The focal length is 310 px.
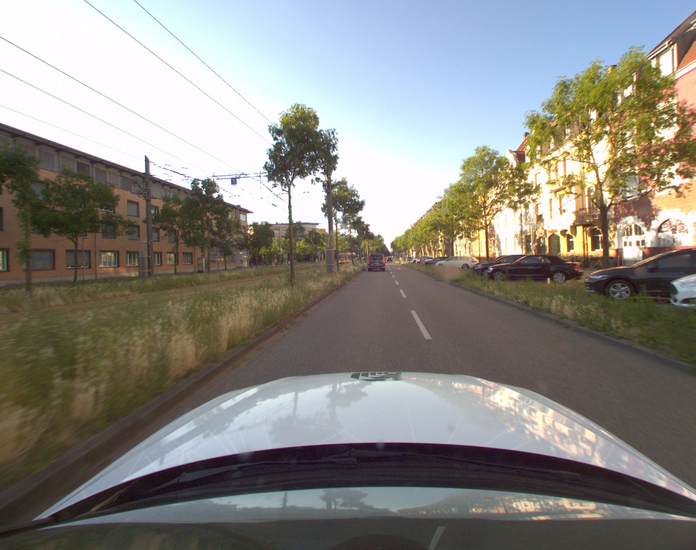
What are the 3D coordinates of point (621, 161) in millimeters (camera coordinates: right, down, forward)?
(9016, -3659, 9288)

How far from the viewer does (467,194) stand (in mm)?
21980

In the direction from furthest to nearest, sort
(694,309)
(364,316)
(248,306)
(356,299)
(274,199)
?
(274,199), (356,299), (364,316), (248,306), (694,309)

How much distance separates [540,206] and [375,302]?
99.1ft

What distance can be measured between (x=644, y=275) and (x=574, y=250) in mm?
22131

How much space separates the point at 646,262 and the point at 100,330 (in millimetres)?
11879

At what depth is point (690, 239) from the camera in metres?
15.8

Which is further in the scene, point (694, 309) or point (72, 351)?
point (694, 309)

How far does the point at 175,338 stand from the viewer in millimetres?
4622

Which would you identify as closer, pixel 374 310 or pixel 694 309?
pixel 694 309

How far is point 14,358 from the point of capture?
3.55m

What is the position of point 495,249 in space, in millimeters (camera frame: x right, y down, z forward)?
(22390, -3809, 45208)

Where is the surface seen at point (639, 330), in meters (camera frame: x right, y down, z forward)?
(4.89, 0.93, 4.89)

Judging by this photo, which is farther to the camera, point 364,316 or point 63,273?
point 63,273

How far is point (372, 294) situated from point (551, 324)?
721 centimetres

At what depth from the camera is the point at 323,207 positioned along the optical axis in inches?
940

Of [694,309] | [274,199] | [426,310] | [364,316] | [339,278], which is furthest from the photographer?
[274,199]

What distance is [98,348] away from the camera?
3924 mm

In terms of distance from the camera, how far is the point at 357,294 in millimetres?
12838

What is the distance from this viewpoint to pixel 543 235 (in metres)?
29.9

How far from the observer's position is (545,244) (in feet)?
101

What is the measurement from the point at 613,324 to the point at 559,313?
4.45 ft

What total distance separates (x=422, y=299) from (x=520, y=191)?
51.7 ft
